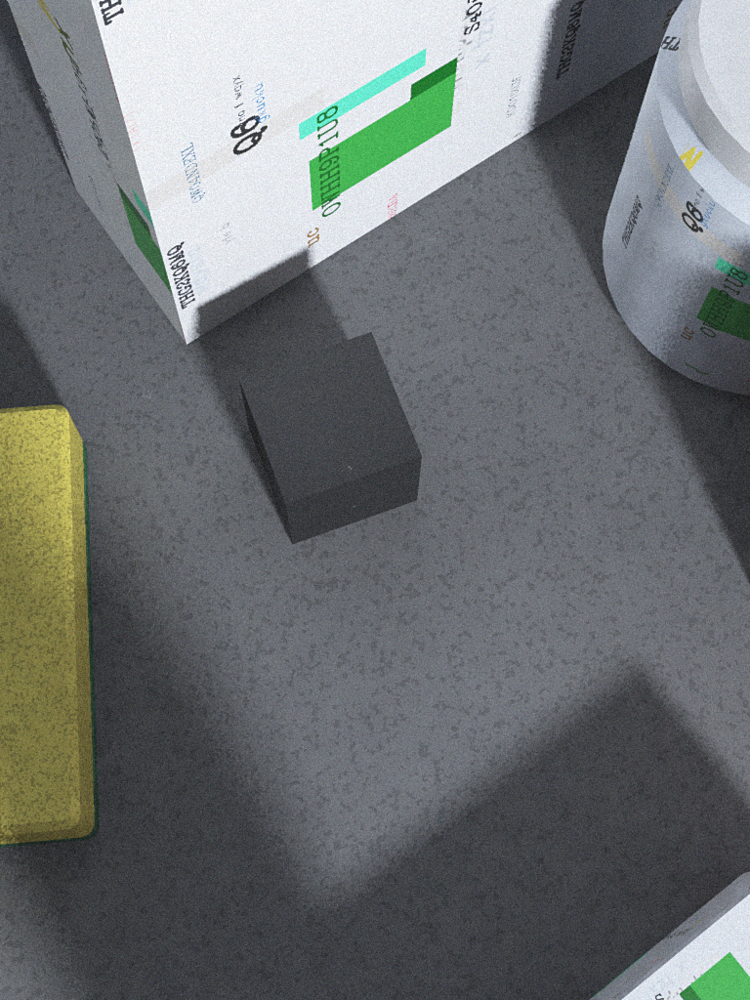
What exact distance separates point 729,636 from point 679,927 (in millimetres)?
77

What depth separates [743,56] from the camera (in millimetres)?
326

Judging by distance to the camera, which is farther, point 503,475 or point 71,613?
point 503,475

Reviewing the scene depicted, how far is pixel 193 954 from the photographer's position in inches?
14.68

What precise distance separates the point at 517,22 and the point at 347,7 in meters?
0.07

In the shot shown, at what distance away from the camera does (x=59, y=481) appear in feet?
1.25

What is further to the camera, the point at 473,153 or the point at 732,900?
the point at 473,153

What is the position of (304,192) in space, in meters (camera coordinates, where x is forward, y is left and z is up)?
(0.389, 0.018, 0.079)

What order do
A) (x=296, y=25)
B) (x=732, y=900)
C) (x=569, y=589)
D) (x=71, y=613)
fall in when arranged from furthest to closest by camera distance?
(x=569, y=589), (x=71, y=613), (x=732, y=900), (x=296, y=25)

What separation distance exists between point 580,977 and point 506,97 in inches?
9.18

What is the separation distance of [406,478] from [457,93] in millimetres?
102

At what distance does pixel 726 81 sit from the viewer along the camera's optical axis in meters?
0.32

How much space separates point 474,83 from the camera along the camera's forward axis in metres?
0.40

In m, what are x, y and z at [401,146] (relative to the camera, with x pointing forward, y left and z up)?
(0.401, -0.007, 0.094)

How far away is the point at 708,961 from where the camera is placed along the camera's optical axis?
0.34m

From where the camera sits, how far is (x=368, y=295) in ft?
1.41

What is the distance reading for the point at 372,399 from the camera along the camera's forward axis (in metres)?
0.38
